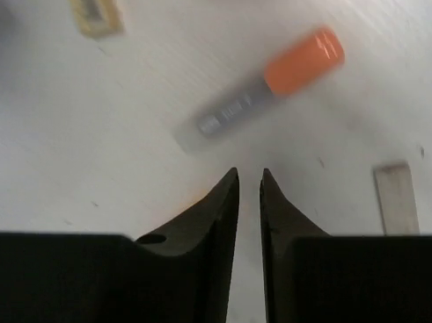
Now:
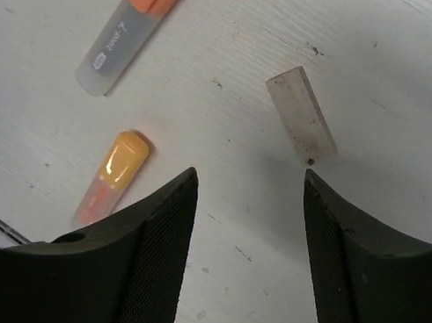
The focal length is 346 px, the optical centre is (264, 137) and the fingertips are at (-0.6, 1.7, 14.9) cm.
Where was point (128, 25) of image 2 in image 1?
[254, 101]
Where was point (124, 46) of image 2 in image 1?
[239, 116]
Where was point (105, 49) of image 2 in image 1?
[220, 117]
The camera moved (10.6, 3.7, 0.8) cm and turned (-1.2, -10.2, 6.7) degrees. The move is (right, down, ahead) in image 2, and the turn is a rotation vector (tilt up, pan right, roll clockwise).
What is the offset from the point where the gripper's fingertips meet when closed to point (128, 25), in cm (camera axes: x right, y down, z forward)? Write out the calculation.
Same point in image 1: (254, 101)
Lens distortion: small
Without the rotation = (254, 101) rotated by (1.2, 10.2, -6.7) degrees = (311, 91)
Parallax in x = 311 - 128 = 183 px
Pixels from centre = 311 - 264 = 47 px
Depth = (focal length * move right - pixels from centre * move ahead) / parallax = (346 * 10.6 - 47 * 0.8) / 183 = (3667.6 - 37.6) / 183 = 3630 / 183 = 19.8 cm
Right of the camera = (x - centre x) * depth / focal length = (128 - 264) * 19.8 / 346 = -7.8 cm
Down from the camera = (y - centre y) * depth / focal length = (25 - 137) * 19.8 / 346 = -6.4 cm
Offset = (right, down, depth) - fingertips = (-7.8, -6.4, 19.8) - (-0.6, 1.7, 14.9) = (-7.2, -8.1, 4.9) cm
Is that point where the fingertips would close? no
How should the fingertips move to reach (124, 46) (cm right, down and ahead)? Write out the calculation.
Same point in image 1: (239, 116)
Lens distortion: small
Without the rotation = (239, 116) rotated by (1.2, 10.2, -6.7) degrees = (298, 108)
Parallax in x = 298 - 124 = 174 px
Pixels from centre = 298 - 264 = 34 px
Depth = (focal length * move right - pixels from centre * move ahead) / parallax = (346 * 10.6 - 34 * 0.8) / 174 = (3667.6 - 27.2) / 174 = 3640.4 / 174 = 20.9 cm
Right of the camera = (x - centre x) * depth / focal length = (124 - 264) * 20.9 / 346 = -8.5 cm
Down from the camera = (y - centre y) * depth / focal length = (46 - 137) * 20.9 / 346 = -5.5 cm
Offset = (right, down, depth) - fingertips = (-8.5, -5.5, 20.9) - (-0.6, 1.7, 14.9) = (-7.9, -7.2, 6.0) cm
Is that point where the fingertips would close? no
